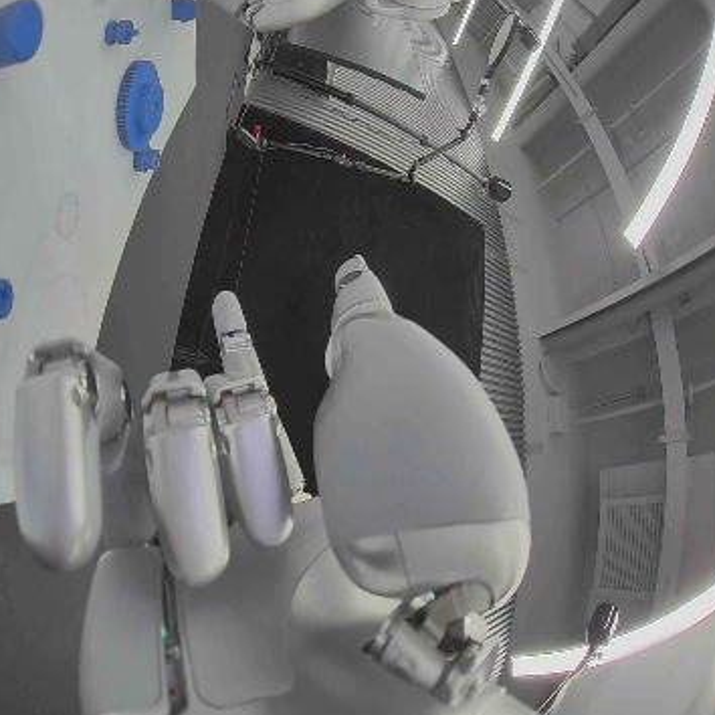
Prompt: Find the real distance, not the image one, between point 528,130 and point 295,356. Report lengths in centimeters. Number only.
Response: 348.4

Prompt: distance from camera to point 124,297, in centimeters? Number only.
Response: 20.4

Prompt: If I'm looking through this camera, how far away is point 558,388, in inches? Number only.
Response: 71.3

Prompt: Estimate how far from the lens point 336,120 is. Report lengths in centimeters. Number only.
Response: 107.8

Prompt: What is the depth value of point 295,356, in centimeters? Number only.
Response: 89.9

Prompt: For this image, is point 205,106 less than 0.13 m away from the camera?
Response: nope

